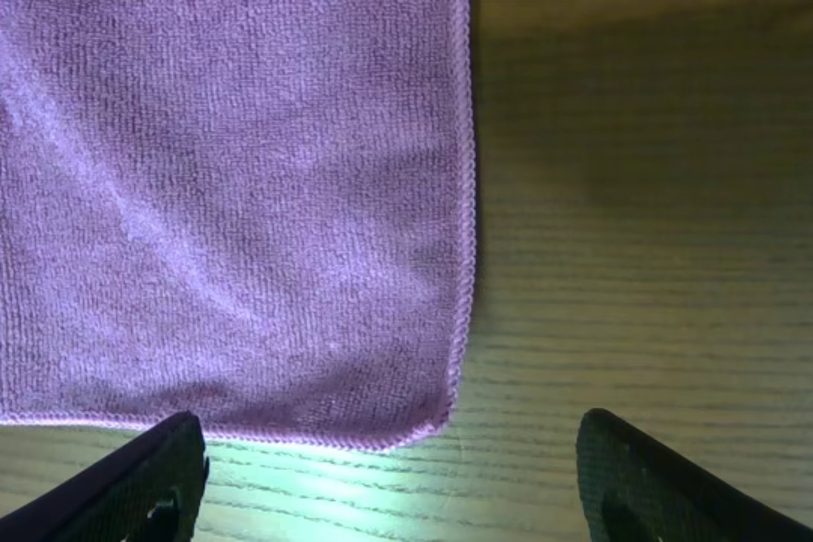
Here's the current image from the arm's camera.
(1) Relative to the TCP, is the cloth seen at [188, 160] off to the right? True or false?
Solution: False.
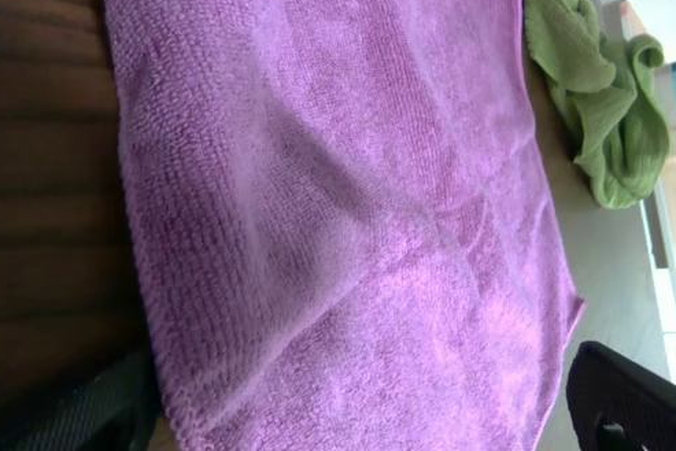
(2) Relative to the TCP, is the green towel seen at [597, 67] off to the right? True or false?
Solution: True.
